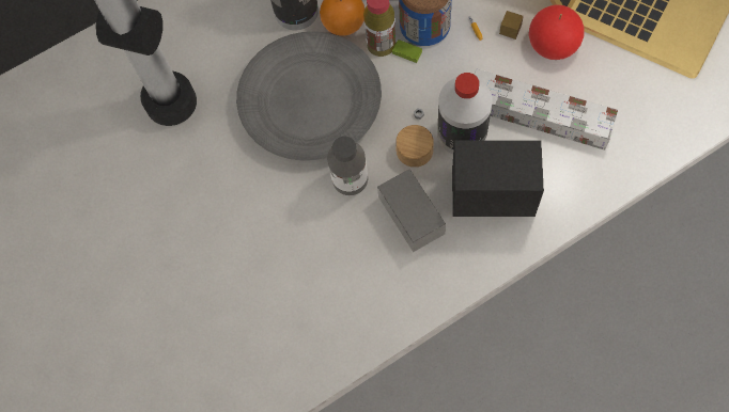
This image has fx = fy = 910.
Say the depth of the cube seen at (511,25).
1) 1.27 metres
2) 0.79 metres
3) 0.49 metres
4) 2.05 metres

1

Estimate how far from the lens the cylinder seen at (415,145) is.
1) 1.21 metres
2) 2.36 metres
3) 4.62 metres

1

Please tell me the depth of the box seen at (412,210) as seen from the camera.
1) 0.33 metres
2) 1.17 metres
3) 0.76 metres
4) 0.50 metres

2

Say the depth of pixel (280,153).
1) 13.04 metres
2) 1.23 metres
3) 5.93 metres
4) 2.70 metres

2

